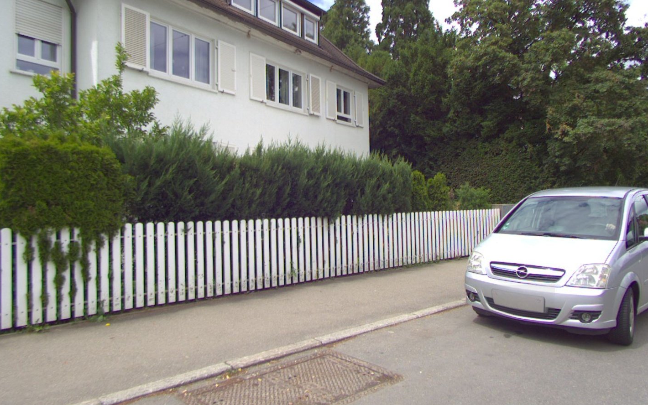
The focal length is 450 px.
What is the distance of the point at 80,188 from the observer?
198 inches

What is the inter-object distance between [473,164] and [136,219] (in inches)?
657

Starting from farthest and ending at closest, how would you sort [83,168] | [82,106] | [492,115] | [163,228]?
[492,115]
[82,106]
[163,228]
[83,168]

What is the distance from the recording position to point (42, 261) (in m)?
4.76

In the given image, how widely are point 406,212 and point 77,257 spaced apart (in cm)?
613

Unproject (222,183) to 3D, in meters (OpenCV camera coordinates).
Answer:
(-1.41, -0.26, 6.19)

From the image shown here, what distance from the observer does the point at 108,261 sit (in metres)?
5.25

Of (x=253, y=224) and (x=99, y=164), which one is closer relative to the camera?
(x=99, y=164)

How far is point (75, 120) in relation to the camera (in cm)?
749

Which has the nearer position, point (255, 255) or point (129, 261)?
point (129, 261)

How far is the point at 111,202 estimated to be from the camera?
17.3 ft

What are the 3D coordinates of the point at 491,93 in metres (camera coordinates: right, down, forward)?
(6.82, -4.31, 18.84)

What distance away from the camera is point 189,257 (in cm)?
601

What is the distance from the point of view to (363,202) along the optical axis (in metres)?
8.19

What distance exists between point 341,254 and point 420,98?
1480cm

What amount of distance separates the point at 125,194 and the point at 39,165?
1013mm

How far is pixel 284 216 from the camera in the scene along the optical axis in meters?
7.33

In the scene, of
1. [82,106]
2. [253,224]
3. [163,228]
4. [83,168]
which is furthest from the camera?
[82,106]

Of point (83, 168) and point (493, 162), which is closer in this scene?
point (83, 168)

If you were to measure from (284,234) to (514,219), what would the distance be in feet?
10.8

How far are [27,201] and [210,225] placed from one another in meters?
2.24

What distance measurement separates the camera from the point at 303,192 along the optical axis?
7.35 metres

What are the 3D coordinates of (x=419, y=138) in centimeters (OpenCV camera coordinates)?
(461, -297, 2213)
